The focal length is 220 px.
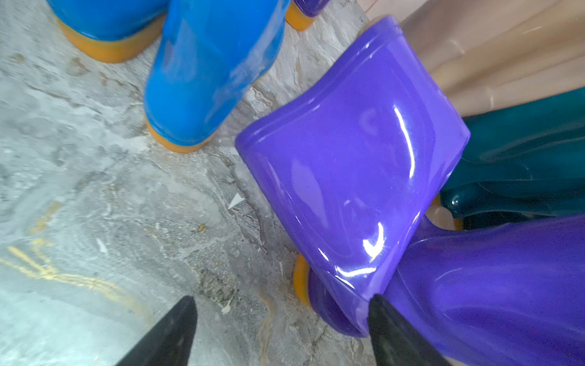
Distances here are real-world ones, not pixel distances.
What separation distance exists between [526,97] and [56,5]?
0.437 m

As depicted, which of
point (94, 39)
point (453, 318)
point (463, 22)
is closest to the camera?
point (94, 39)

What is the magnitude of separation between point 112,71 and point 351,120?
0.219m

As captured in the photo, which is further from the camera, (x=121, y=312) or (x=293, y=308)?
(x=293, y=308)

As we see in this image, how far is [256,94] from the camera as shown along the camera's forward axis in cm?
27.6

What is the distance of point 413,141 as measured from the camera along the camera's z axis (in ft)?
0.525

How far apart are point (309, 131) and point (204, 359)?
0.194m

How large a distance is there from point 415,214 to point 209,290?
0.182 m

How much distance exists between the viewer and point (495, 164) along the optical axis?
0.321 m

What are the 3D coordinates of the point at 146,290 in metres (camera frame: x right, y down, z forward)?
(-0.118, 0.081, 0.172)

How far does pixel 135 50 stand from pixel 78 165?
11.3cm

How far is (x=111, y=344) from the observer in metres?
0.154

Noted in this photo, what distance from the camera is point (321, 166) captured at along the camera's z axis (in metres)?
0.146

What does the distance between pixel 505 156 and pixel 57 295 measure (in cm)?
49.9

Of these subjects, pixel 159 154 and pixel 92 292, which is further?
pixel 159 154

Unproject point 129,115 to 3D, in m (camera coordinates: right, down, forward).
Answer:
(-0.149, -0.058, 0.195)

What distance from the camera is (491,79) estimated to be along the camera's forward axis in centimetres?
25.9

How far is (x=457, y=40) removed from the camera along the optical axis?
0.254 metres

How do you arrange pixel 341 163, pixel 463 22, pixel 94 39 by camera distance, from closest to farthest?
pixel 341 163, pixel 94 39, pixel 463 22

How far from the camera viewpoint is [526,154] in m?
0.298

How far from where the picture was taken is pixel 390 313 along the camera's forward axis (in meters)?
0.080

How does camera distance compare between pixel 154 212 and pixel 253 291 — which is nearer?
pixel 154 212

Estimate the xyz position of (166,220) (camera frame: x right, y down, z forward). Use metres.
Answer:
(-0.113, 0.031, 0.192)
